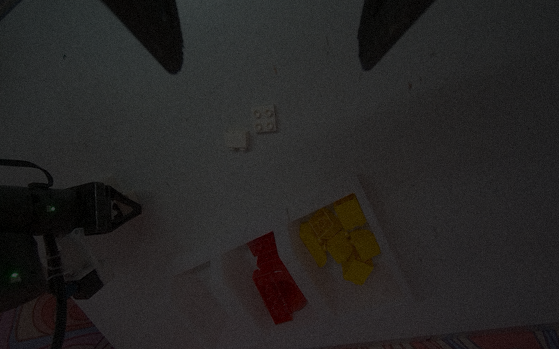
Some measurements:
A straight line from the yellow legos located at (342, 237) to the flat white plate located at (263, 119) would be 7.8in long.
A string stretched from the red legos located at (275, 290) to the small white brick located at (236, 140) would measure 9.0in.
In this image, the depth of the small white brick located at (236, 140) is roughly 13.4in.
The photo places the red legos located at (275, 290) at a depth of 14.9in.
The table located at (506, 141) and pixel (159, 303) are 26.2in apart.
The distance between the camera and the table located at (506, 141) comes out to 12.0in.
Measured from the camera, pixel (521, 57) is 10.9in away.
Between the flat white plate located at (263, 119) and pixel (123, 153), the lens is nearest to the flat white plate located at (263, 119).
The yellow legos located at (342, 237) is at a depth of 14.1in.
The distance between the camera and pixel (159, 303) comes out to 20.2in.
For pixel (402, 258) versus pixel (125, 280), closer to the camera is pixel (402, 258).
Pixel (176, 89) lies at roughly 13.6in from the camera.
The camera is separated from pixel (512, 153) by 12.1in.
